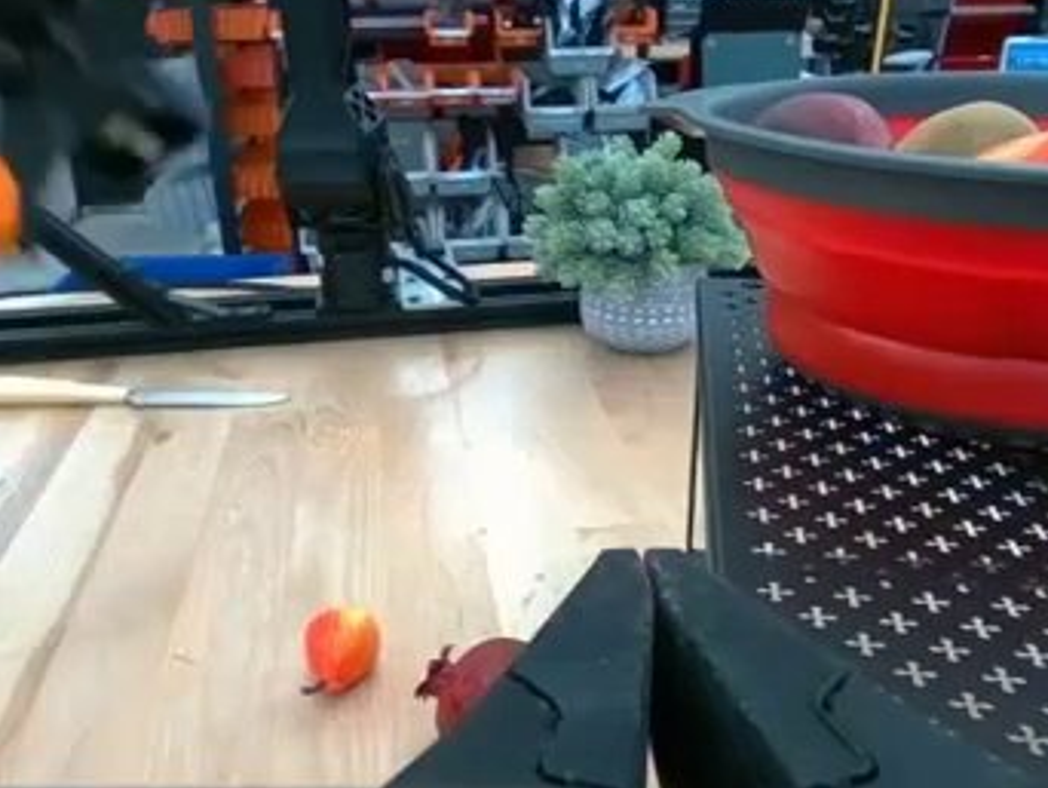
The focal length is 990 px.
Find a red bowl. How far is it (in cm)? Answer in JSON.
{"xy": [1009, 295], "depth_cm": 23.0}
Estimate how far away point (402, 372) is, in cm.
69.7
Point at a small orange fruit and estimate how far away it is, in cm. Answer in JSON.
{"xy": [341, 633], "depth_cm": 38.9}
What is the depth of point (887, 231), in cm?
23.3
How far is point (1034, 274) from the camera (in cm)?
22.3
